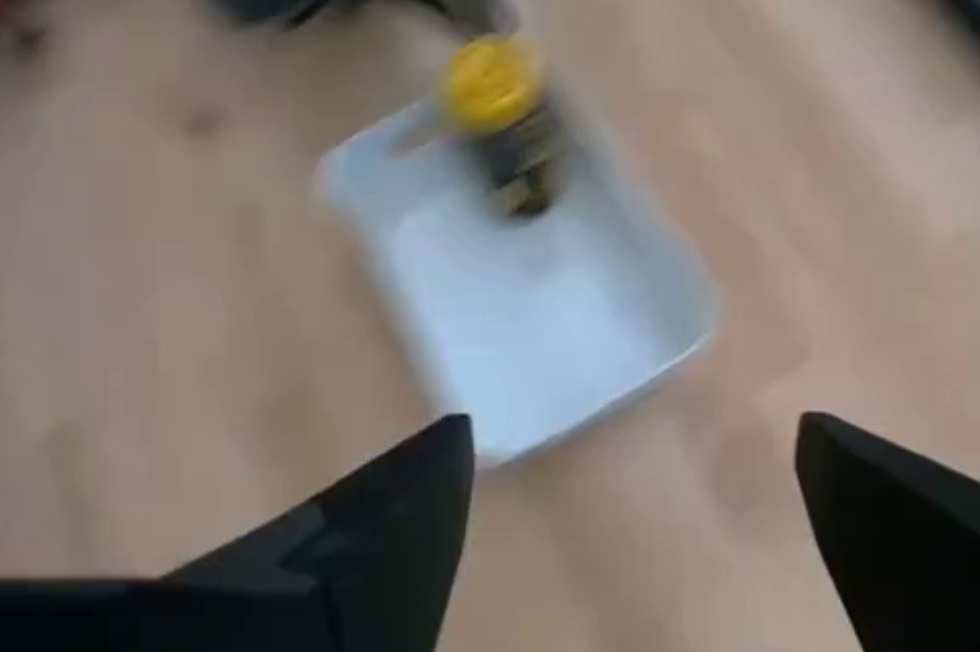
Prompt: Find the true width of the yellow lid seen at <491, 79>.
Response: 4.6 cm.

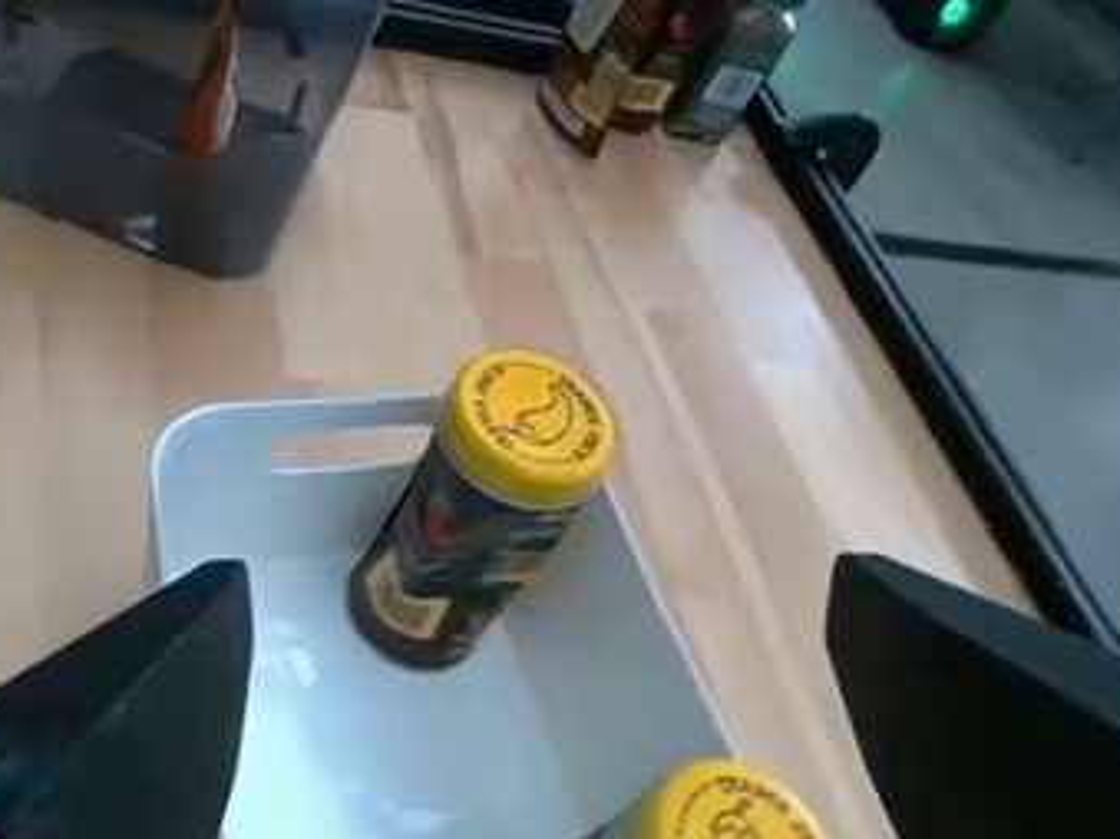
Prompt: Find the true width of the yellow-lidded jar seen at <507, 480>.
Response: 4.7 cm.

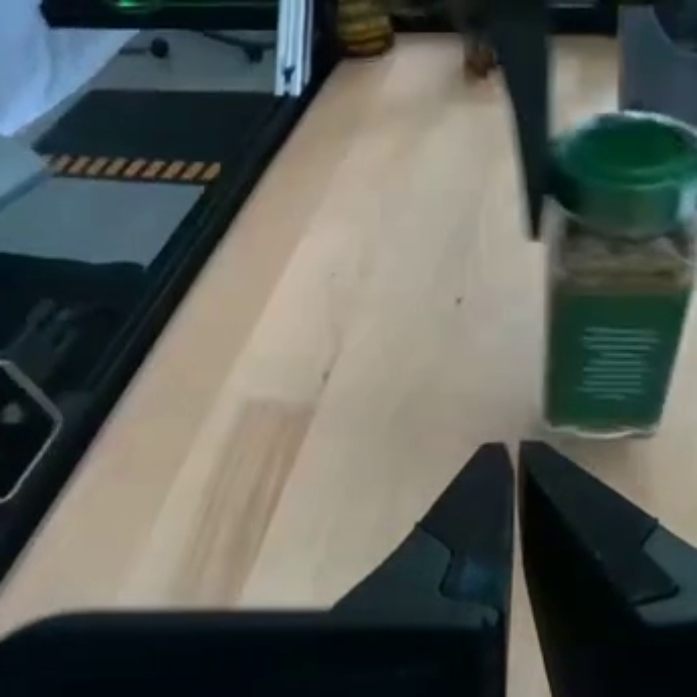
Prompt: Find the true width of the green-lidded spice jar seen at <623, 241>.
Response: 3.9 cm.

